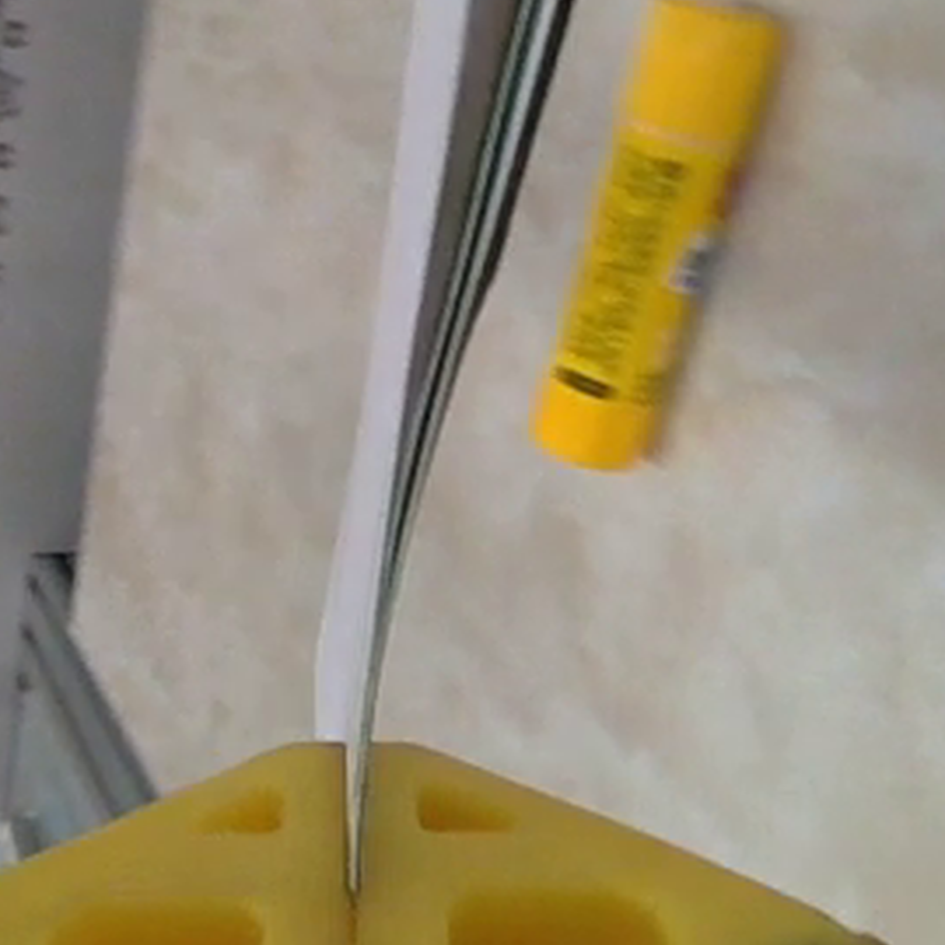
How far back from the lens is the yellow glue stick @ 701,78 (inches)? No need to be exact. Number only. 10
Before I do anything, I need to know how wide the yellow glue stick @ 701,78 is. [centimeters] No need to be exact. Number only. 2
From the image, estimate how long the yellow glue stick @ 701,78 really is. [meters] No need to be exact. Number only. 0.09
